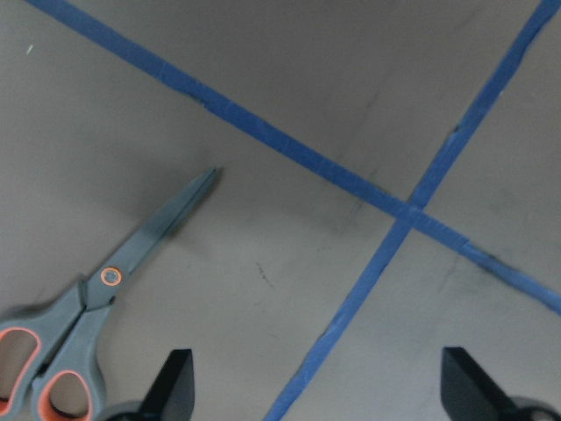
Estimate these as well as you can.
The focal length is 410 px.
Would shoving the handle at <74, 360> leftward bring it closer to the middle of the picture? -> no
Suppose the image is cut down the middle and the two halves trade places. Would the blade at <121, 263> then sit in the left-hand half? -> no
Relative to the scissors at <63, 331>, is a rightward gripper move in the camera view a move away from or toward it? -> away from
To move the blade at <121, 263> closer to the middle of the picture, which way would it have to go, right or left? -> right
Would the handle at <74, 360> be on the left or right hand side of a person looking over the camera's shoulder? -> left
